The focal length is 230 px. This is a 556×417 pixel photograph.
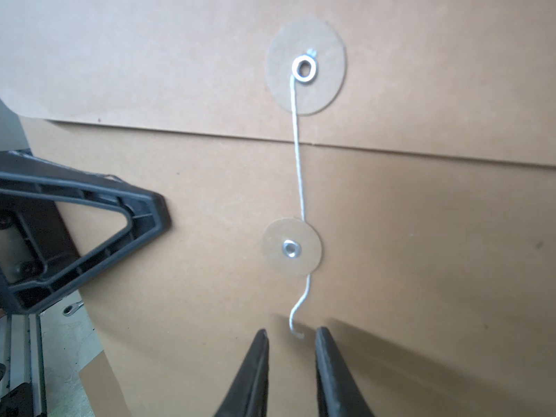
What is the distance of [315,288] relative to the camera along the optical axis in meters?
0.09

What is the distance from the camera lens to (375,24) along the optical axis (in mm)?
58

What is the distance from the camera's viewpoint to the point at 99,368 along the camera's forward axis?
1.396 ft

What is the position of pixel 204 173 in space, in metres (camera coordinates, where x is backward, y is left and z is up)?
(-0.089, 0.027, 0.012)

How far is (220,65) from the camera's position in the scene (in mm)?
72

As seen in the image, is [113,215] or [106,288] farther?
[106,288]

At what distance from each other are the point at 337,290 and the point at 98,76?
11.2 centimetres

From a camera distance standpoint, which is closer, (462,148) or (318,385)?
(462,148)

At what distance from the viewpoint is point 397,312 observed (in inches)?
3.26

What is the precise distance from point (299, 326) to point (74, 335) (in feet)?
1.94

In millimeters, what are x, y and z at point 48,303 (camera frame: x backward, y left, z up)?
(-111, 102, -40)

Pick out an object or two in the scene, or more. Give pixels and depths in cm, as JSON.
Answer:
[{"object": "flap disc", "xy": [306, 68], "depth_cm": 6.5}]

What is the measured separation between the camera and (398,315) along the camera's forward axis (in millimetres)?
83

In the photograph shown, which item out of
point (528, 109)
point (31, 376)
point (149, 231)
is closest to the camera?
point (528, 109)

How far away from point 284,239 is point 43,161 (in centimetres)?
10.9

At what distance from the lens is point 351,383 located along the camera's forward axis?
2.59 inches

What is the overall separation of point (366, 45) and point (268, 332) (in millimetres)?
108

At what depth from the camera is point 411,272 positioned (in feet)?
0.25
